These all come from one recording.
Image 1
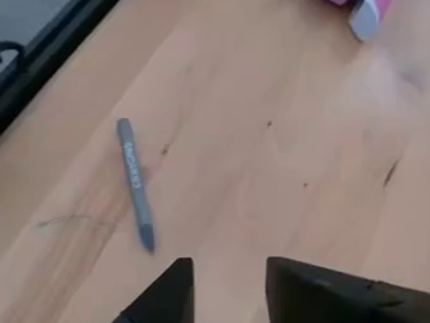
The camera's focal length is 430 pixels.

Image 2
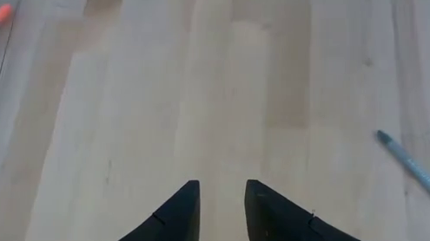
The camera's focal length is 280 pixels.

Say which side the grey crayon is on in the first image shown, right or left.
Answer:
Left.
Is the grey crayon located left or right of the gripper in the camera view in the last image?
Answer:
Right.
